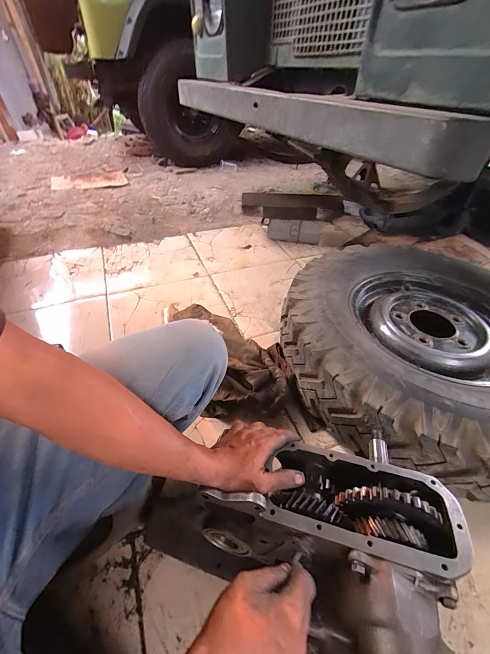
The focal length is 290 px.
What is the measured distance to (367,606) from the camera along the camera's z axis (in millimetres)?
322

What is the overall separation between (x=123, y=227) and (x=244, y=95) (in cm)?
79.6

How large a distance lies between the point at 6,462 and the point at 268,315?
2.586 feet

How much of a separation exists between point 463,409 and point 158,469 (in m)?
0.531

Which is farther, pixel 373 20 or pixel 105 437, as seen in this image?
pixel 373 20

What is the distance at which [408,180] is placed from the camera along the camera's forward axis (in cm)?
224.1

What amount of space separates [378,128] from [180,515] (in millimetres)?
875

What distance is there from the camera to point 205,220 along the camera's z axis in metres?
1.577

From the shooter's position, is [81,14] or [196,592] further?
[81,14]

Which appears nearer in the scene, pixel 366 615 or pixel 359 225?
pixel 366 615

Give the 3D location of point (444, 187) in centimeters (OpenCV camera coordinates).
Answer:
(82.5, -57.7, 117.9)

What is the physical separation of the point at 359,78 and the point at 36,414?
1.025 metres

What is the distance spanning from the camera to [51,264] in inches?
47.77

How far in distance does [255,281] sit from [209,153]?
69.58 inches

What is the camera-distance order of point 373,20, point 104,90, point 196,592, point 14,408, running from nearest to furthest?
point 14,408 → point 196,592 → point 373,20 → point 104,90

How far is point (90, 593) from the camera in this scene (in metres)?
0.477

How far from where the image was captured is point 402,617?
0.988 ft

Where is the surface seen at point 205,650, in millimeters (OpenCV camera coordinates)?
(-34, 279, 246)

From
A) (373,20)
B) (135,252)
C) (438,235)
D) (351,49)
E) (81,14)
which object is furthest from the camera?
(81,14)

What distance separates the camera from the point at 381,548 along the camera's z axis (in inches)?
13.65

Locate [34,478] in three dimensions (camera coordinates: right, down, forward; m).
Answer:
(-0.239, 0.172, 0.324)

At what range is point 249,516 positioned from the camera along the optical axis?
376 mm

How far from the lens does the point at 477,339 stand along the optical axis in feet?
2.381
